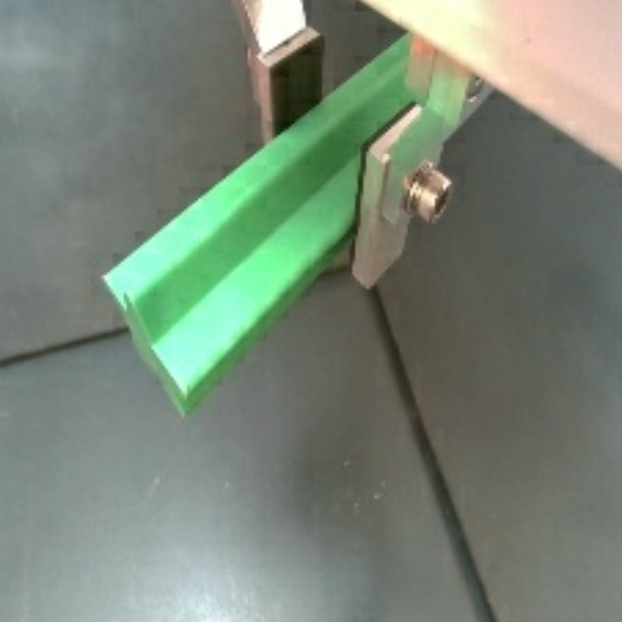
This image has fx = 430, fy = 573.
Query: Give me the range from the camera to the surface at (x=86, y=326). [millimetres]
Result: 304 millimetres
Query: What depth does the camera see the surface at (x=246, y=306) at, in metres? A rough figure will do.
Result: 0.11 metres
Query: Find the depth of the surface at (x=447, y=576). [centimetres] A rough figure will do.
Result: 26 centimetres
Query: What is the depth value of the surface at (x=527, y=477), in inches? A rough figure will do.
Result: 9 inches
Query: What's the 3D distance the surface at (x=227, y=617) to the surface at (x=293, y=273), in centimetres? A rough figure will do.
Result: 19 centimetres
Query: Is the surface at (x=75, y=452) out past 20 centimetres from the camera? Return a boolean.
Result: true
